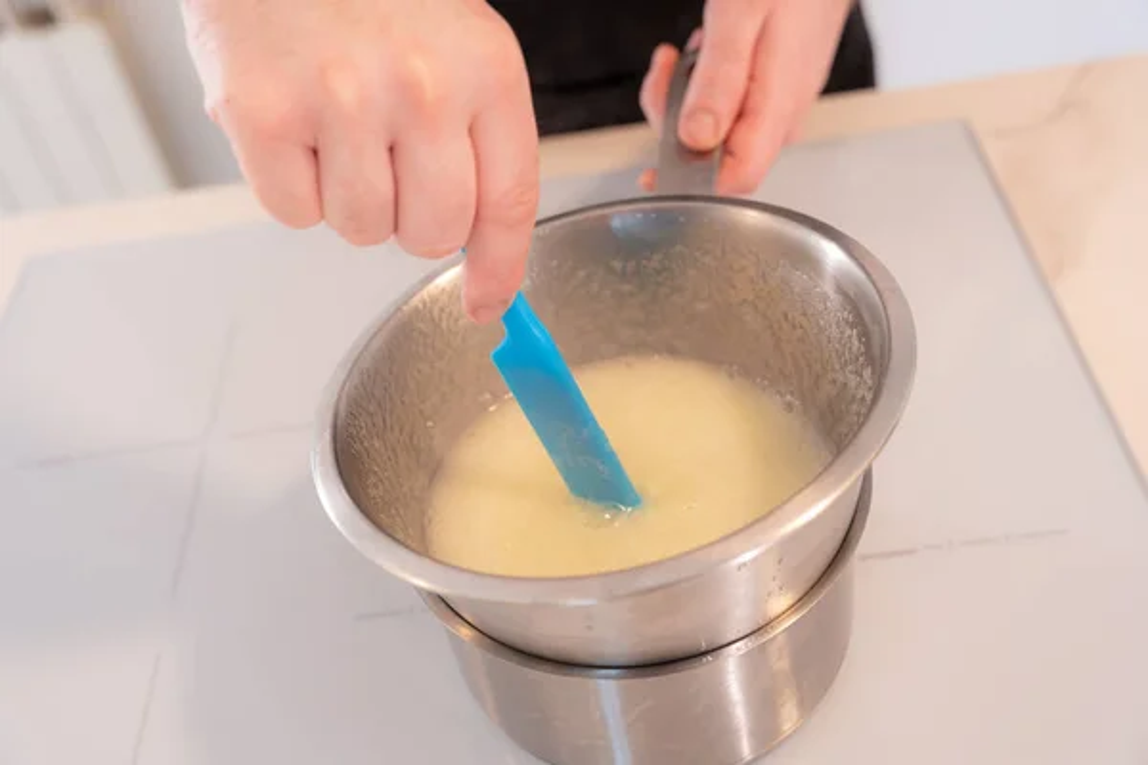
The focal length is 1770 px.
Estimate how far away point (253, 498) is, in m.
0.64
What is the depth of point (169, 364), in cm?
71.7
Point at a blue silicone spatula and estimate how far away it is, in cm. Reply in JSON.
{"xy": [559, 410], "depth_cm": 53.9}
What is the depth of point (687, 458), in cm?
57.0
